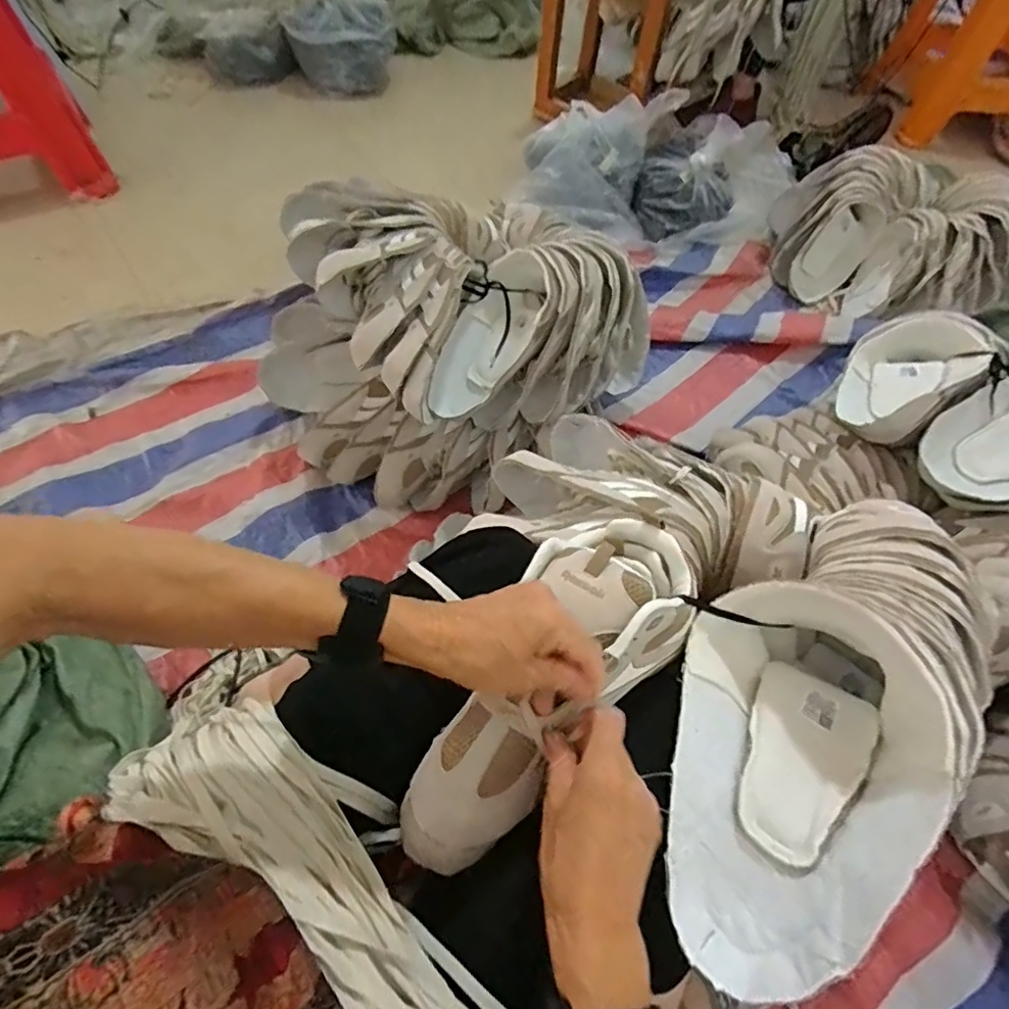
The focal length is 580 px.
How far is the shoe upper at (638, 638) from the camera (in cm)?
40.3
